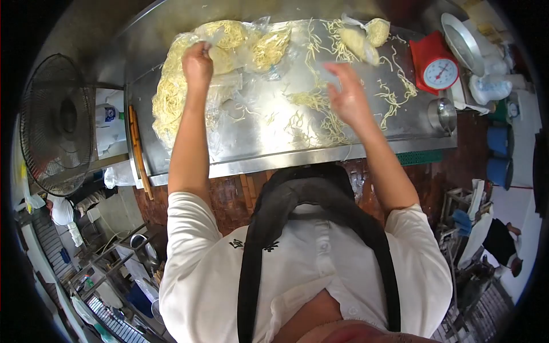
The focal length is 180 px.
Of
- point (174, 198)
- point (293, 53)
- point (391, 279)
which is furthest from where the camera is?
point (293, 53)

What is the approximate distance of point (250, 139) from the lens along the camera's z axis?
0.665 m

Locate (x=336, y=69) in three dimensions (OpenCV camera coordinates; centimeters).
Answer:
(10.8, -19.7, 27.7)

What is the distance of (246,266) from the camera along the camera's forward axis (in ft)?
0.665

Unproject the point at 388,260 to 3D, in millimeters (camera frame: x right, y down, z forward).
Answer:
(145, 116, 180)

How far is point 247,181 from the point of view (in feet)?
5.138

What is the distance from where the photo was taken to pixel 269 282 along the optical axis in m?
0.181

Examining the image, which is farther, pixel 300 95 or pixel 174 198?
pixel 300 95

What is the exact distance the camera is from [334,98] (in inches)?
11.86

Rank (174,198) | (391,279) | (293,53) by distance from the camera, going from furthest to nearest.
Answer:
1. (293,53)
2. (174,198)
3. (391,279)

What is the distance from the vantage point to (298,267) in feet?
0.658

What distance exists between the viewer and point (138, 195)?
1.680 metres

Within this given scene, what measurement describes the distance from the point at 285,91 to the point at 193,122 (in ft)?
1.276

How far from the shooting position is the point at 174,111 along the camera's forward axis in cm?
57.4

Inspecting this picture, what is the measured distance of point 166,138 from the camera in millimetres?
629

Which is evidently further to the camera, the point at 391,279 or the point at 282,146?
the point at 282,146

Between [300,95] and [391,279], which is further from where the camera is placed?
[300,95]

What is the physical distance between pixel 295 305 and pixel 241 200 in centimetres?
150.4

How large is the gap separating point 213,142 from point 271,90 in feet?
0.947

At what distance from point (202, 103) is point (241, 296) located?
0.373 meters

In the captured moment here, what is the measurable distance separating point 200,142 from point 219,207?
1.357 meters

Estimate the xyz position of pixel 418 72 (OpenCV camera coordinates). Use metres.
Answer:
(0.645, -0.468, 0.512)

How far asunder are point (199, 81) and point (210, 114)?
10.23 inches
